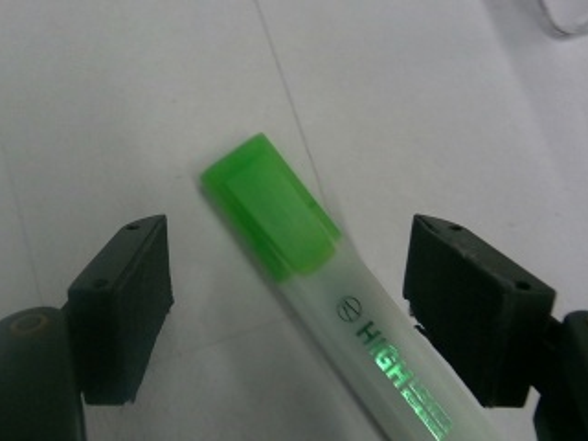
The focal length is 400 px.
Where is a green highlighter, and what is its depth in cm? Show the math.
Position in the image: (423, 408)
Edges: (313, 335), (378, 283)
Apparent size = sqrt((378 - 313)^2 + (335 - 283)^2) = 83 px
Actual size: about 2.4 cm
Depth = focal length * actual size / apparent size = 400 * 2.4 / 83 = 11.6 cm
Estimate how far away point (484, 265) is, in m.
0.073
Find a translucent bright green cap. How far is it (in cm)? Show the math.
Position in the image: (276, 215)
Edges: (229, 154), (317, 268)
Apparent size = sqrt((317 - 229)^2 + (268 - 154)^2) = 144 px
Actual size: about 4.1 cm
Depth = focal length * actual size / apparent size = 400 * 4.1 / 144 = 11.4 cm
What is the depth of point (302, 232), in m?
0.114
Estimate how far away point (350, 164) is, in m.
0.133
